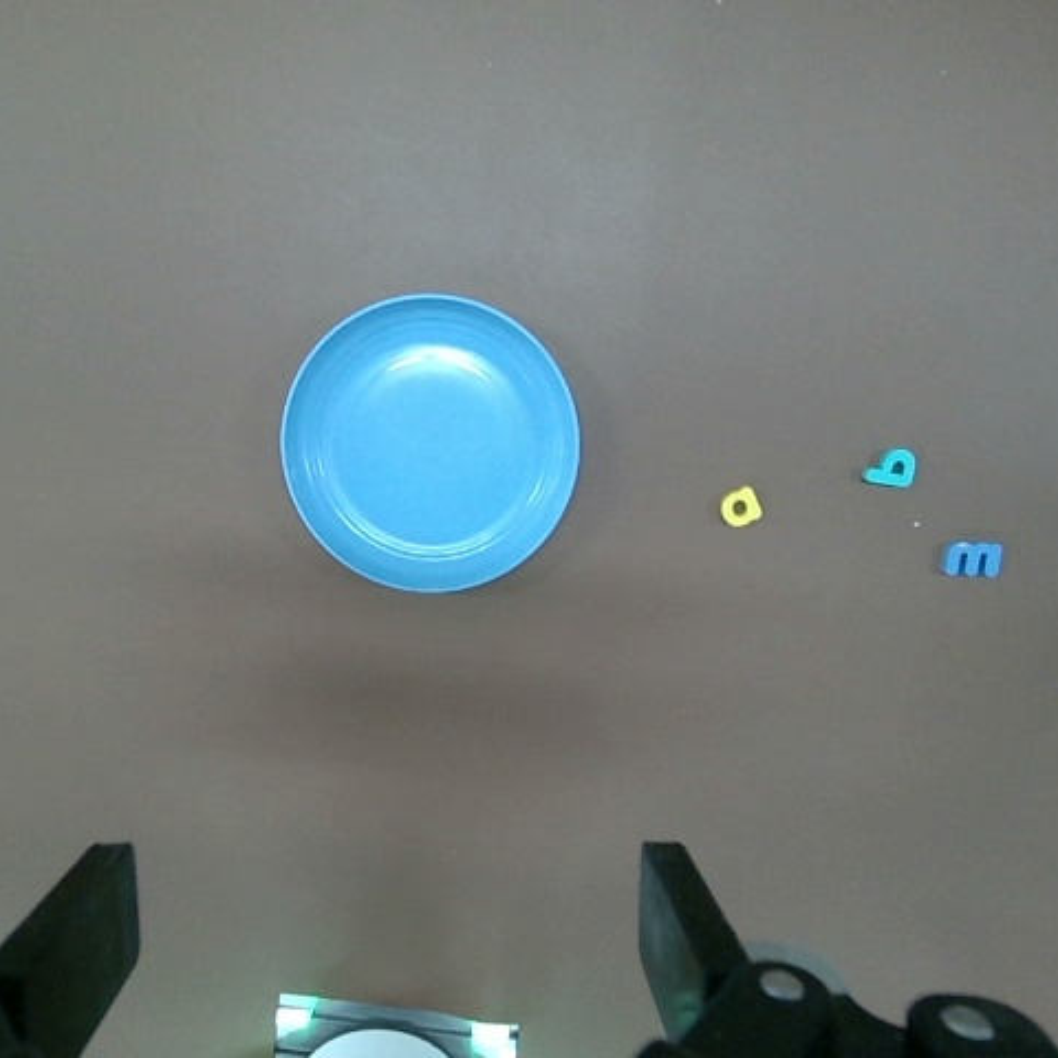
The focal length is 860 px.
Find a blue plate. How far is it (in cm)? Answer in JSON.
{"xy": [430, 435], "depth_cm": 58.4}
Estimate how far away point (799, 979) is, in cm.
10.4
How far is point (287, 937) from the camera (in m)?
0.67
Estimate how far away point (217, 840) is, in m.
0.66
